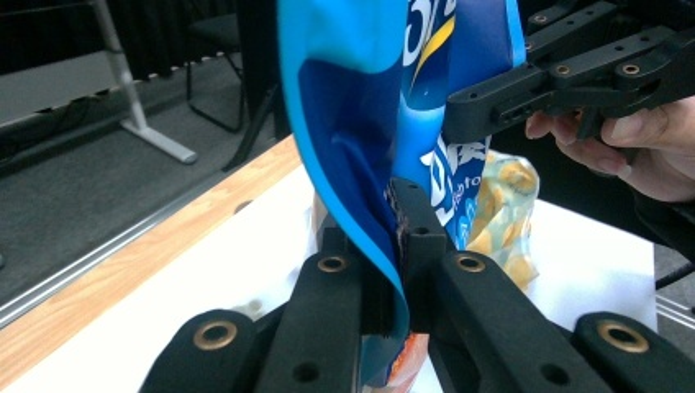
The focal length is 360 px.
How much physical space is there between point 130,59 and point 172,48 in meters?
0.262

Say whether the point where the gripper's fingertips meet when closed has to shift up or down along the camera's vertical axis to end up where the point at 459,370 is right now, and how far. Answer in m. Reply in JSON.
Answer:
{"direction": "down", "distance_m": 0.026}

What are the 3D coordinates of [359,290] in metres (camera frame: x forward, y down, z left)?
(0.068, 0.018, -0.002)

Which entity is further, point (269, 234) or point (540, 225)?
point (540, 225)

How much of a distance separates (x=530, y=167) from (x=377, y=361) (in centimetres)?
42.2

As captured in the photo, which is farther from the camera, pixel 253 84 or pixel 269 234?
pixel 253 84

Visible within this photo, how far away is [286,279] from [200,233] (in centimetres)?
15.0

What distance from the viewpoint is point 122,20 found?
75.04 inches

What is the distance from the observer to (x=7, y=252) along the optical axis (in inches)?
45.21

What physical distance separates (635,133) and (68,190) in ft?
5.701

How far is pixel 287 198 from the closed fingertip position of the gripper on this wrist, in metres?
0.413

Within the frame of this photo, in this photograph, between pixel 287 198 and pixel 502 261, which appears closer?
pixel 502 261

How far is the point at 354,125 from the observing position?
0.077m

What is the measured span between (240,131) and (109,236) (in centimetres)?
78.8

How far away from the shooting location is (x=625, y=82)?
0.136 m

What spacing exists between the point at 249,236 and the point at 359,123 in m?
0.405

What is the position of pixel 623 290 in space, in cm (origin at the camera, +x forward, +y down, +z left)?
(43.2, 11.5, -33.8)

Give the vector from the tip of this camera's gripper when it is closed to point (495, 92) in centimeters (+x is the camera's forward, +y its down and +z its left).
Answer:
(2.9, -4.9, -5.0)

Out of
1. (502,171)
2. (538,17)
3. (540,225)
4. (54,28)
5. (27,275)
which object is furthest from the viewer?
(54,28)

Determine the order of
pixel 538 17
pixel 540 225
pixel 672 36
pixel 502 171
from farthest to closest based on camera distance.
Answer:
1. pixel 540 225
2. pixel 502 171
3. pixel 538 17
4. pixel 672 36

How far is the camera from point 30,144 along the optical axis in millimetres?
1591

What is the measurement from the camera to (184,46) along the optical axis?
88.05 inches

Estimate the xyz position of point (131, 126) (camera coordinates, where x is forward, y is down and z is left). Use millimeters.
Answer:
(1706, -339, 1041)

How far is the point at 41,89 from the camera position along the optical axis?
137.7 cm

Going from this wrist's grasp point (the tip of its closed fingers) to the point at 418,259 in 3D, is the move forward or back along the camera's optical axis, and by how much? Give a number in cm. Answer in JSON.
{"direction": "back", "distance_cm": 3.6}

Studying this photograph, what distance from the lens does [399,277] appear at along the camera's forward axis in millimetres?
79

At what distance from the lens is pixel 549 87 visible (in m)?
0.148
